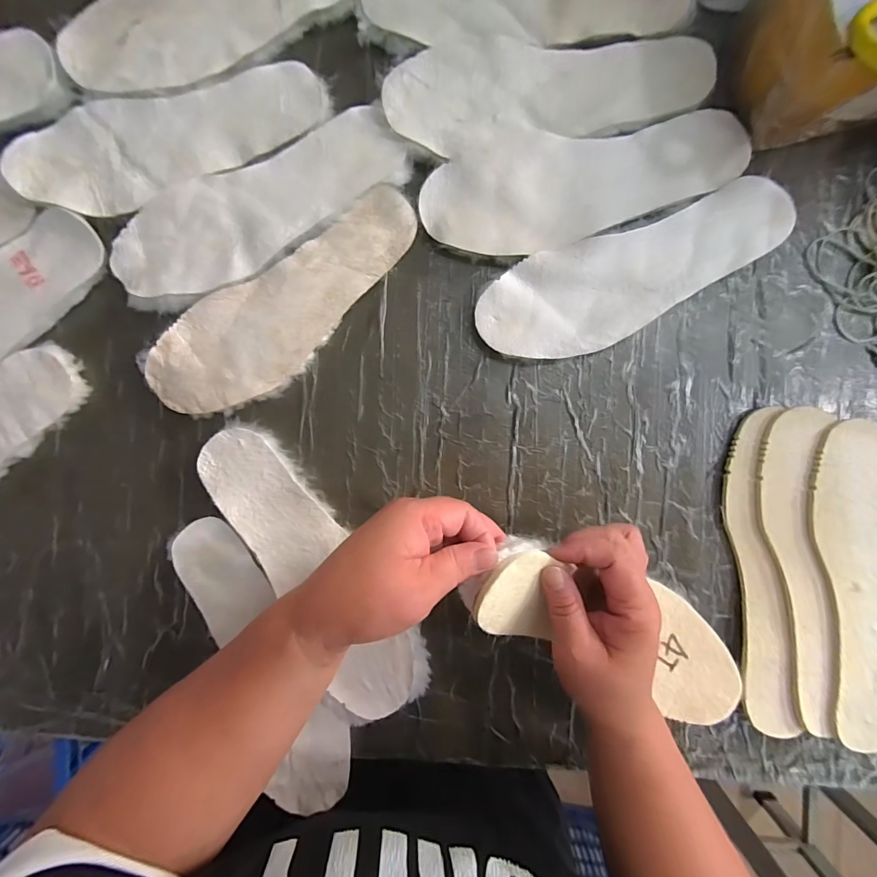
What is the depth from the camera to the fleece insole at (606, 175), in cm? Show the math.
Edge pixels: (418, 204), (747, 167)
Real span across the line of sight ≈ 26.7 cm
Apparent span = √((747 − 418)² + (204 − 167)²) = 331 px
Focal length ≈ 410 px
Distance from the camera = focal length × real span / apparent span = 410 × 26.7 / 331 = 33.1 cm
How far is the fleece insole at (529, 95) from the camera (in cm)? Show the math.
Edge pixels: (383, 108), (716, 64)
Real span across the line of sight ≈ 26.8 cm
Apparent span = √((716 − 383)² + (108 − 64)²) = 336 px
Distance from the camera = focal length × real span / apparent span = 410 × 26.8 / 336 = 32.7 cm
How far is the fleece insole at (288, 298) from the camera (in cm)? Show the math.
Edge pixels: (155, 395), (418, 226)
Real span across the line of sight ≈ 25.7 cm
Apparent span = √((418 − 155)² + (395 − 226)²) = 313 px
Distance from the camera = focal length × real span / apparent span = 410 × 25.7 / 313 = 33.7 cm
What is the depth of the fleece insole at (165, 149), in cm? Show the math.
Edge pixels: (20, 194), (312, 70)
Real span across the line of sight ≈ 26.1 cm
Apparent span = √((312 − 20)² + (194 − 70)²) = 317 px
Distance from the camera = focal length × real span / apparent span = 410 × 26.1 / 317 = 33.8 cm
